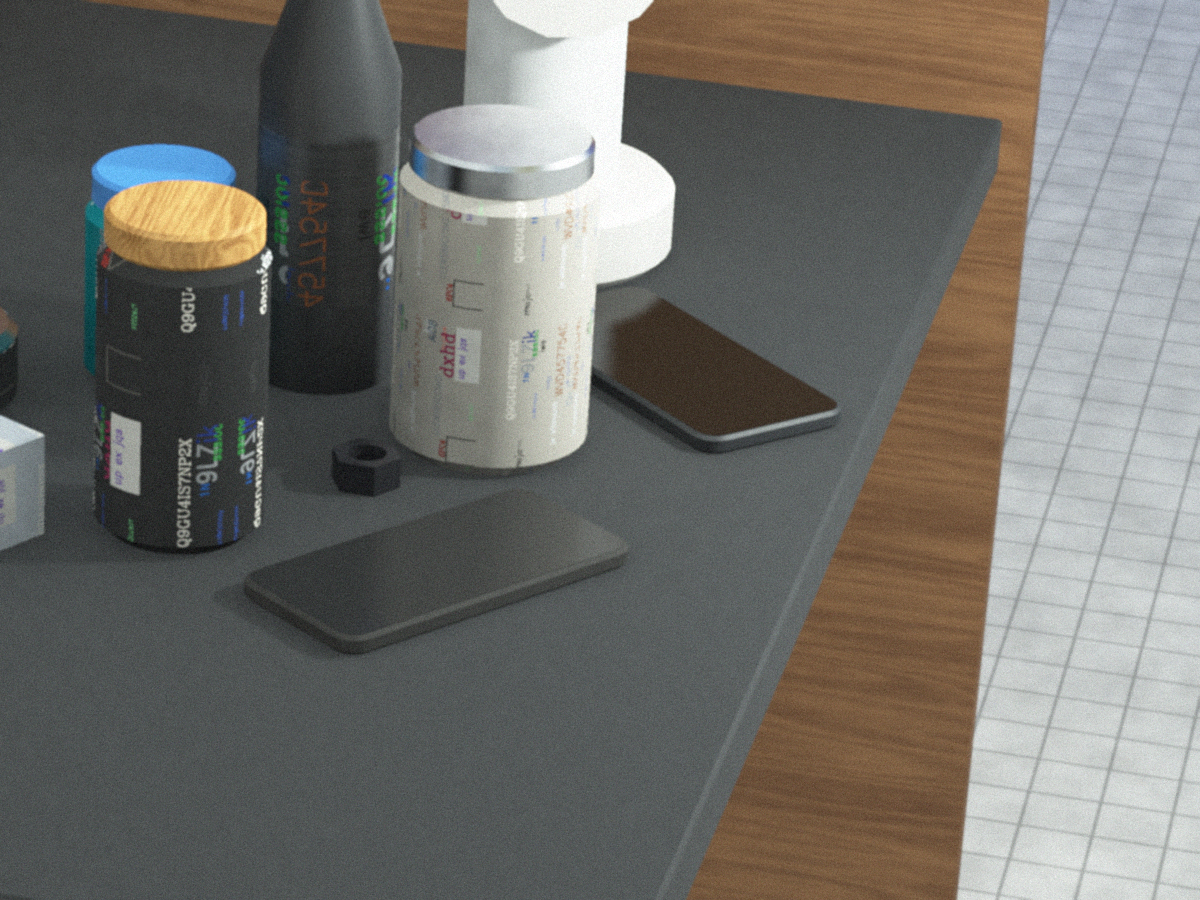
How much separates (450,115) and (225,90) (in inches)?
17.11

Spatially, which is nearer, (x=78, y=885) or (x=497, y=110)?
(x=78, y=885)

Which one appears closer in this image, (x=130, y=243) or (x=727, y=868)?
(x=130, y=243)

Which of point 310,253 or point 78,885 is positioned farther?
point 310,253

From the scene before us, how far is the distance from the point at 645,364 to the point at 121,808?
1.469 ft

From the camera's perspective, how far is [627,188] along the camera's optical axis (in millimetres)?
2085

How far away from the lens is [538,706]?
168.4 centimetres

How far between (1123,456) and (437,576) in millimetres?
1717

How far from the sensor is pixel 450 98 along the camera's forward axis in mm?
2286

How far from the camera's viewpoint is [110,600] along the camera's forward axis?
174.4 cm

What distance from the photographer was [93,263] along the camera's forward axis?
190.6cm

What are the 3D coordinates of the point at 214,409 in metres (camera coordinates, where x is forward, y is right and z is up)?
(1.756, -0.150, 0.016)

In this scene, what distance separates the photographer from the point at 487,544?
1790 millimetres

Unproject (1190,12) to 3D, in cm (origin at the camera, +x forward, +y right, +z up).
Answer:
(440.1, 57.6, 42.7)

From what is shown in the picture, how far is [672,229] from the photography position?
2137mm

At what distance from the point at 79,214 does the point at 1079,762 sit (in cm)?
106.2

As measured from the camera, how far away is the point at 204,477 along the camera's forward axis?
1766 millimetres
